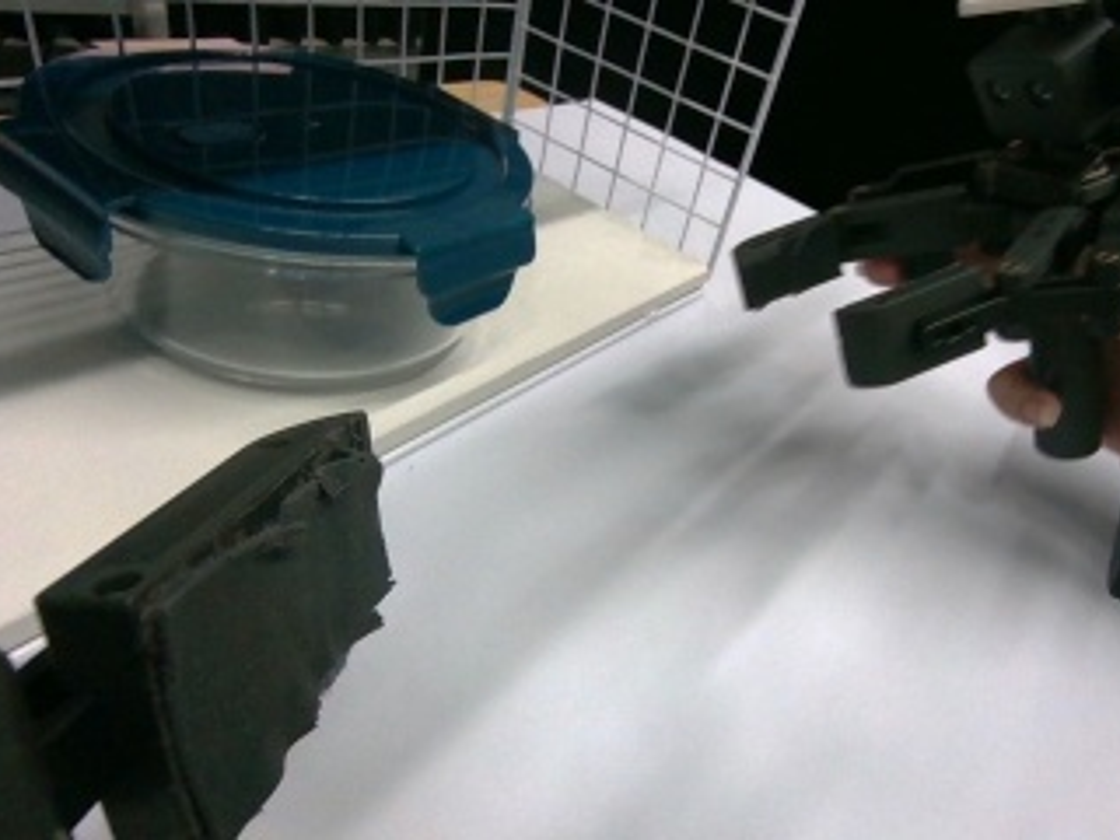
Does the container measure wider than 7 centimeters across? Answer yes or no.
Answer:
yes
